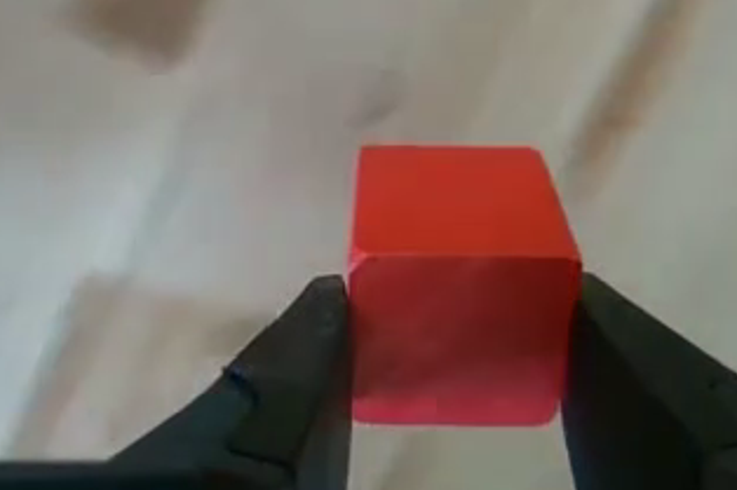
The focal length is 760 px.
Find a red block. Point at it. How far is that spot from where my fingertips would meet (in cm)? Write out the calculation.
Where the fingertips would meet: pixel (455, 318), depth ≈ 11.0 cm
Red block: pixel (456, 277), depth ≈ 9.1 cm
Forward = object depth − fingertip depth = 9.1 − 11.0 = -1.9 cm
Right of the fingertips ≈ -0.2 cm
Down from the fingertips ≈ -0.8 cm
Total distance = √(forward² + right² + down²) = √((-1.9)² + (-0.2)² + (-0.8)²) = 2.1 cm
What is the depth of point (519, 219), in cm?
9.6
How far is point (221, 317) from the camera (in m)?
0.14
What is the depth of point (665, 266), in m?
0.19
